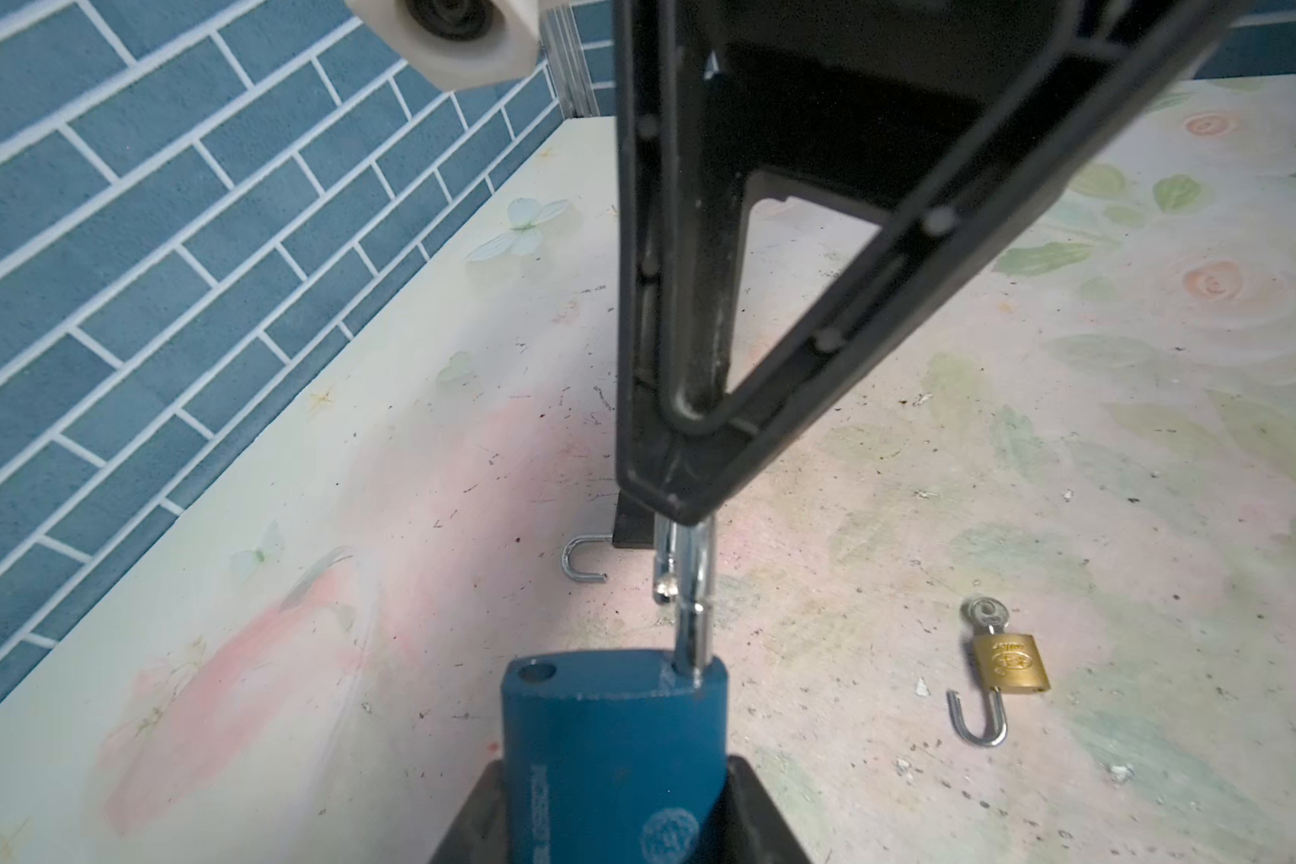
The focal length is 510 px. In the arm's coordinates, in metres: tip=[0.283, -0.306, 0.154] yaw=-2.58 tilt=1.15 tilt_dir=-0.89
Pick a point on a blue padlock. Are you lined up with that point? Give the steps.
Blue padlock: at (614, 745)
Spot straight below the gripper: (608, 782)
Offset right in the image ≈ 0.009 m
Offset up in the image ≈ -0.001 m
Image right, in the arm's axes = (cos(yaw), sin(yaw)) = (cos(-2.58), sin(-2.58)) = (-0.846, -0.533)
Image up, in the arm's axes = (-sin(yaw), cos(yaw)) = (0.533, -0.846)
Move = offset right × image right + offset up × image up = 0.009 × (-0.846, -0.533) + (-0.001) × (0.533, -0.846) = (-0.008, -0.004) m
New position = tip + move = (0.283, -0.306) + (-0.008, -0.004) = (0.275, -0.310) m
Distance to move = √((-0.008)² + (-0.004)²) = 0.009 m
Lined up (within 0.02 m)? 0.009 < 0.02, so yes
